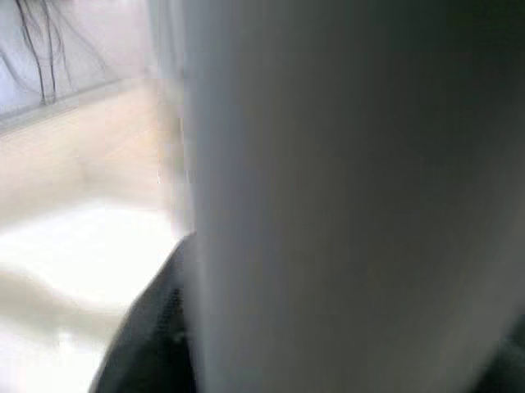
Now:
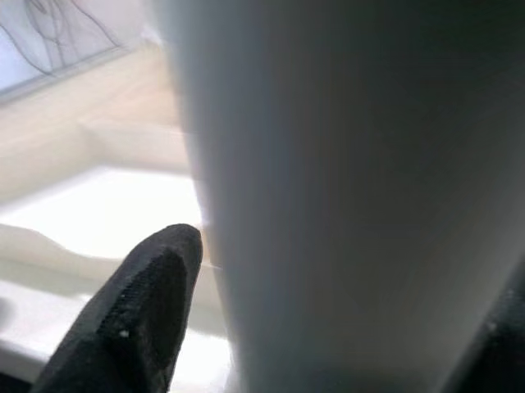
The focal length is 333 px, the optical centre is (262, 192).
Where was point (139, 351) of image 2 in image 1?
on the gripper
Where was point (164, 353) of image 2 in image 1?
on the gripper
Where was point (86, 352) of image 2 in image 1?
on the gripper
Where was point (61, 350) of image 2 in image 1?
on the gripper
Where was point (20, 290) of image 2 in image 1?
out of view
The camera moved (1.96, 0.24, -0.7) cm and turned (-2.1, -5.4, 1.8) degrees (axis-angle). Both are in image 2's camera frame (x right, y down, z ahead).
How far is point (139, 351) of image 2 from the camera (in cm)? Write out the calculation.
Match in image 1: it moves with the camera, so can't triangulate
Depth by eye: about 6.0 cm
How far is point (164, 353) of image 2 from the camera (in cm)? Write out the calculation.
Match in image 1: it moves with the camera, so can't triangulate
Depth by eye: about 6.7 cm
